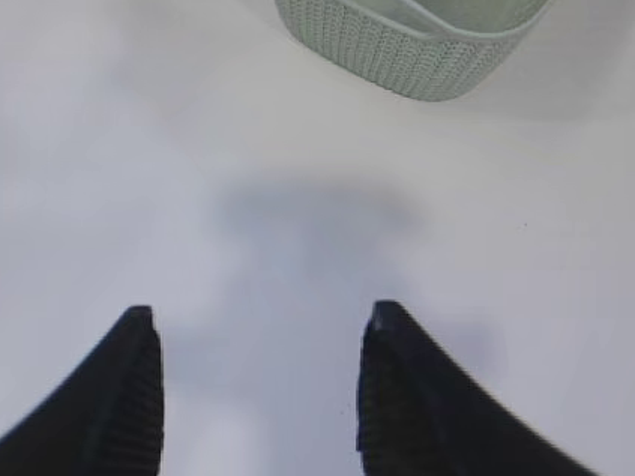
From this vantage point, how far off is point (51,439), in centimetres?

I'd say 8.0 centimetres.

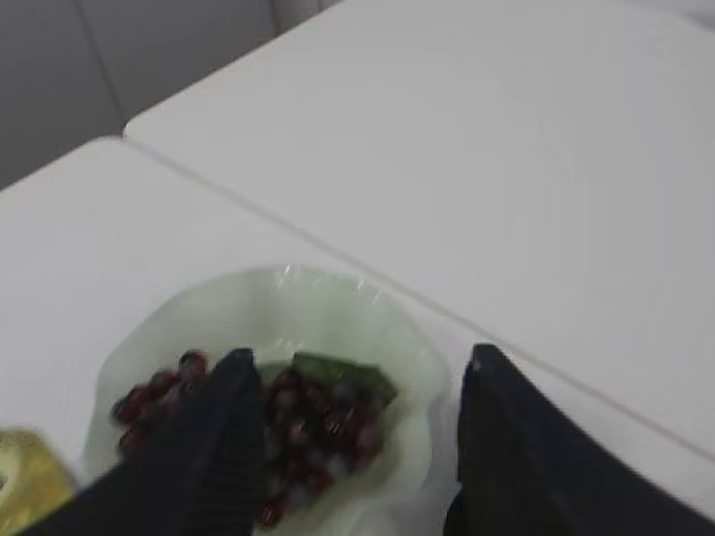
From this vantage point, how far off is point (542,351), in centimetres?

I'd say 49.5 centimetres.

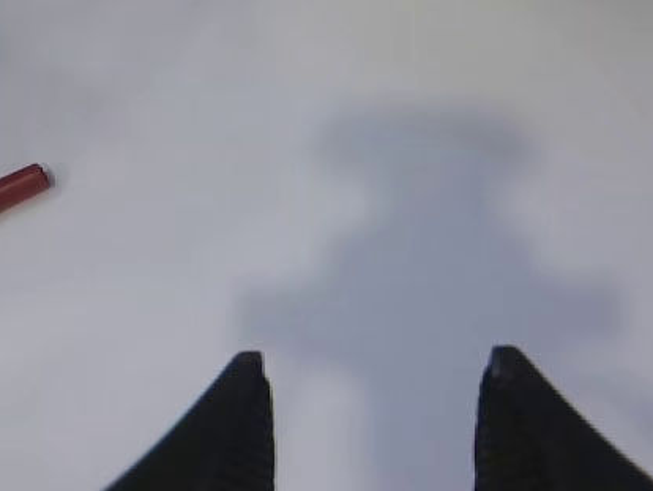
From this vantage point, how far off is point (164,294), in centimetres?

I'd say 35.7 centimetres.

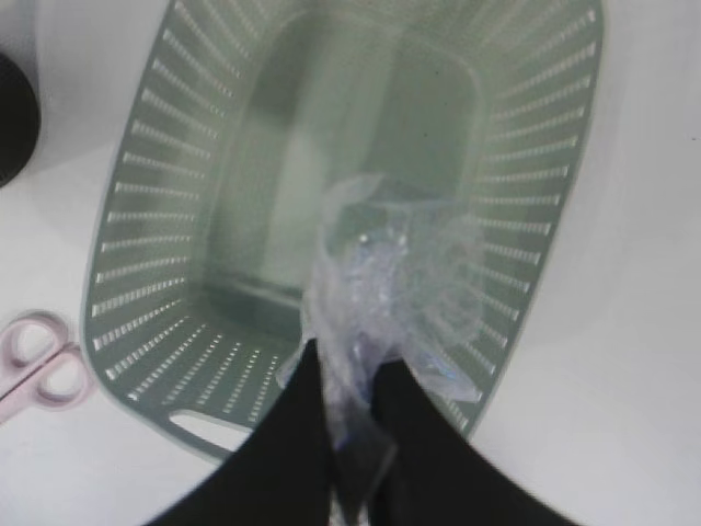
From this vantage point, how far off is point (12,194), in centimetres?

I'd say 27.6 centimetres.

